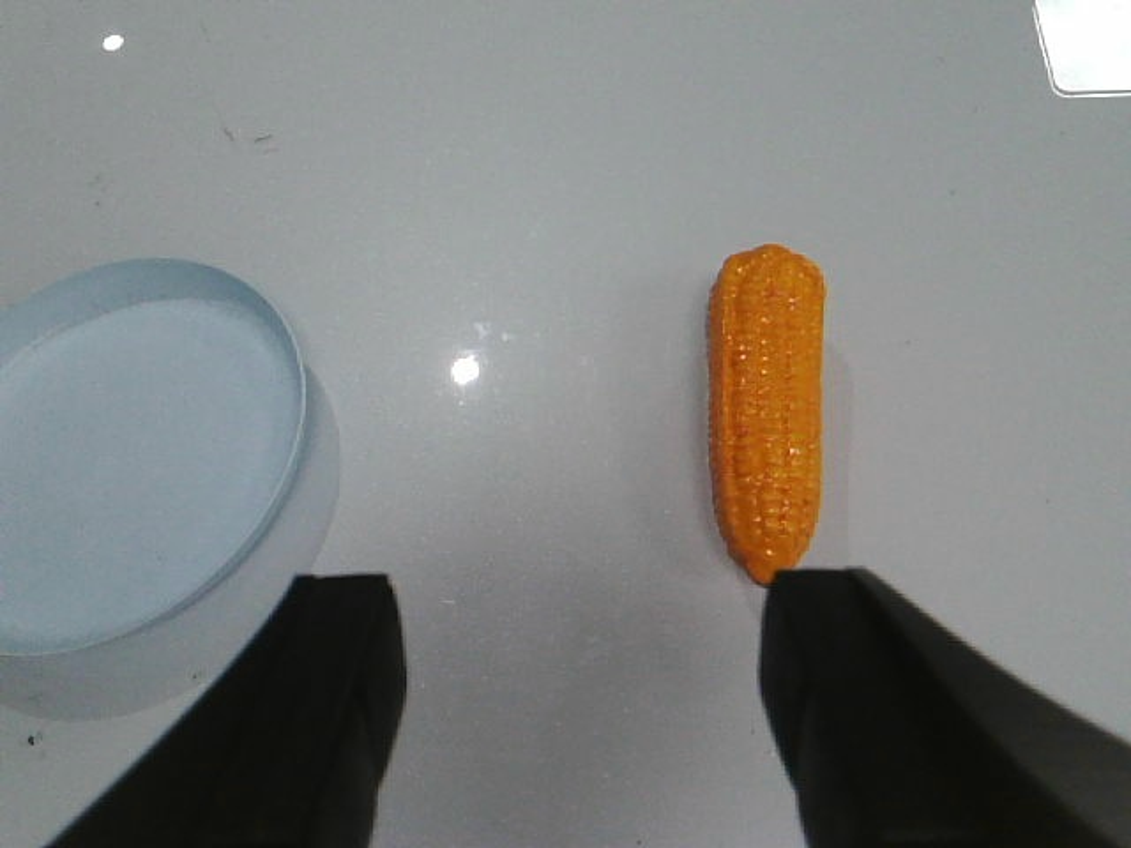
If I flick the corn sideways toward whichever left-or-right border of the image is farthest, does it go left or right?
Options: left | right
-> left
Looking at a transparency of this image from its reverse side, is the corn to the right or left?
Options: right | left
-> left
